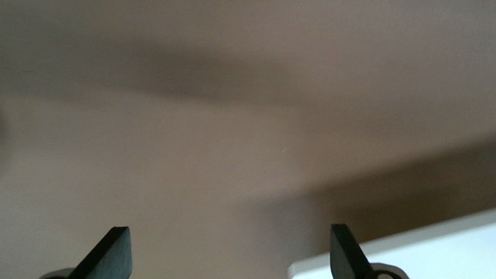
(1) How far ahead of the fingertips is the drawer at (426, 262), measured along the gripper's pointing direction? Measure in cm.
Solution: 9.9 centimeters.
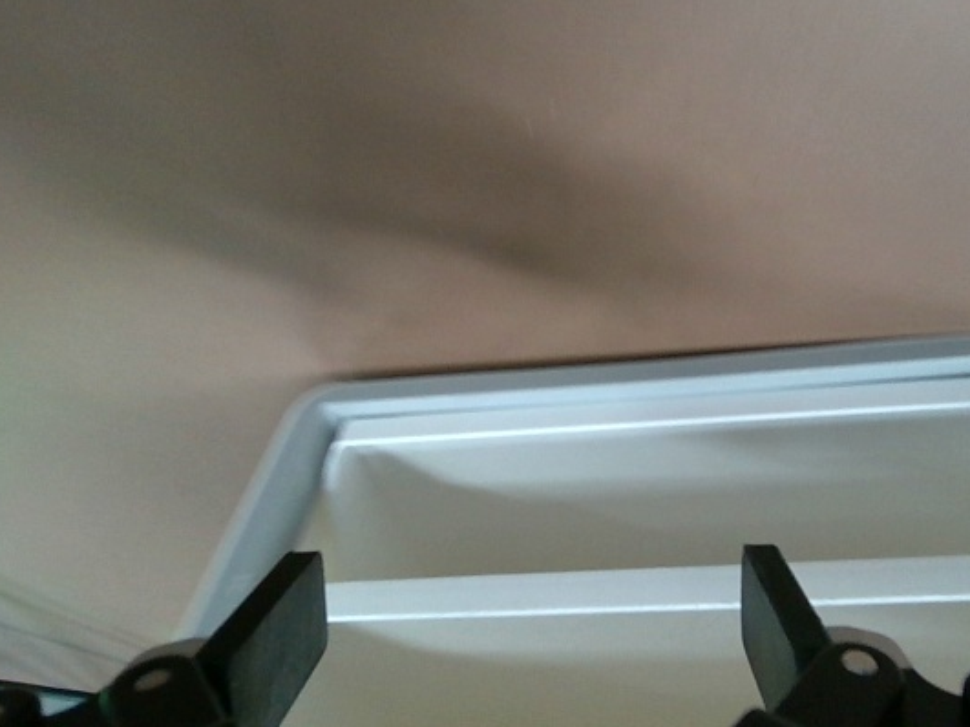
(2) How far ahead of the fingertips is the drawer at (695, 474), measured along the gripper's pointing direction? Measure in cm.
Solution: 8.4 centimeters.
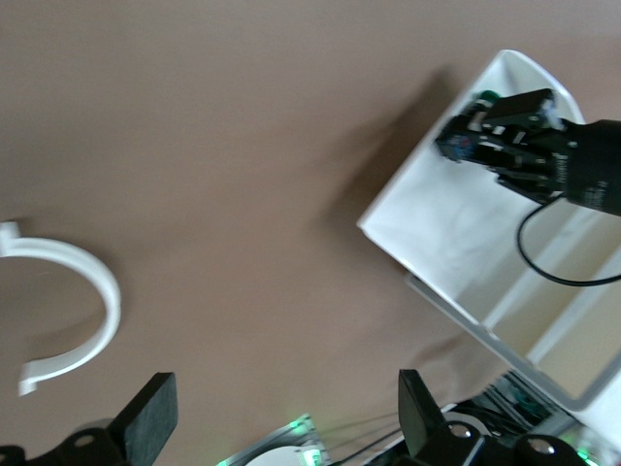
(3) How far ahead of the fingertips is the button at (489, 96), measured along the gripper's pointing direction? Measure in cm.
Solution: 26.0 centimeters.
